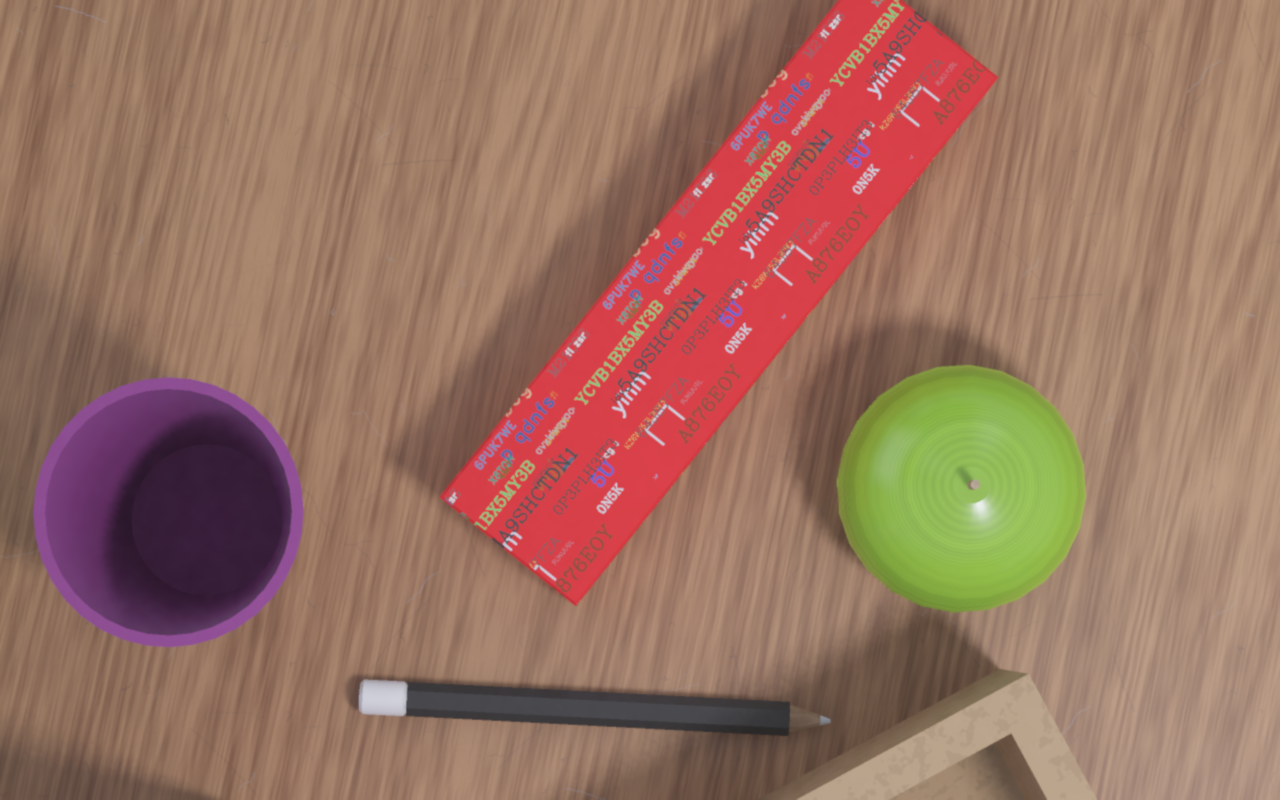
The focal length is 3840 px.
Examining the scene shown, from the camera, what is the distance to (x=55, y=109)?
1.092 meters

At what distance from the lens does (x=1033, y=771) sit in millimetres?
1010

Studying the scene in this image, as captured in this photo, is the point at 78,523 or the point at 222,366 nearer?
the point at 78,523

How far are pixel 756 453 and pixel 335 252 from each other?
5.22 inches

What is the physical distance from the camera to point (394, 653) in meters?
1.085

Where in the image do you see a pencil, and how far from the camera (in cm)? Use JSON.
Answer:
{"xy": [584, 708], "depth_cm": 107.6}

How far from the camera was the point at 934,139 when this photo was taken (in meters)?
1.059

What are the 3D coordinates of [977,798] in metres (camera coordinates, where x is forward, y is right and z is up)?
(1.082, 0.095, -0.112)

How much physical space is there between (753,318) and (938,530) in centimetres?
8.0

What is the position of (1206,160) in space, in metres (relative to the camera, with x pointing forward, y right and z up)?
(1.095, 0.162, 0.068)

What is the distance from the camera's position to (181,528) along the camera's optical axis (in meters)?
1.083

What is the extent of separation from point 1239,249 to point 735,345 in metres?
0.152

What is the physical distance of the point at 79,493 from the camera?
1.020 meters

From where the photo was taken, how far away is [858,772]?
1.010 m

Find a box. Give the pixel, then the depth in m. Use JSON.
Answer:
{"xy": [717, 290], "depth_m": 1.057}

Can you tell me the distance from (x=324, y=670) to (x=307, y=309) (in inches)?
4.03

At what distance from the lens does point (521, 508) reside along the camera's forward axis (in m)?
1.053
